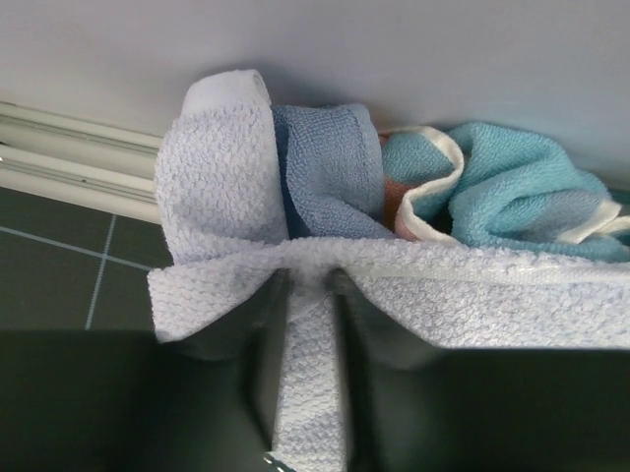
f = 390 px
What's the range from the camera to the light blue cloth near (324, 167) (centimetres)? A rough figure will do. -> That's 15 centimetres.
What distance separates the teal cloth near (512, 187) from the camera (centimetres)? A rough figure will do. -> About 13 centimetres.
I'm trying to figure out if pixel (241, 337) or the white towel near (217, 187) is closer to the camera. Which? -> Pixel (241, 337) sits closer.
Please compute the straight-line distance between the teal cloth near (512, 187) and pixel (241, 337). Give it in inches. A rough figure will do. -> Close to 4 inches.
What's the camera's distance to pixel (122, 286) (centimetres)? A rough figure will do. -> I'd say 28 centimetres.
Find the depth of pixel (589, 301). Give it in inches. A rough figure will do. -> Roughly 5 inches from the viewpoint.
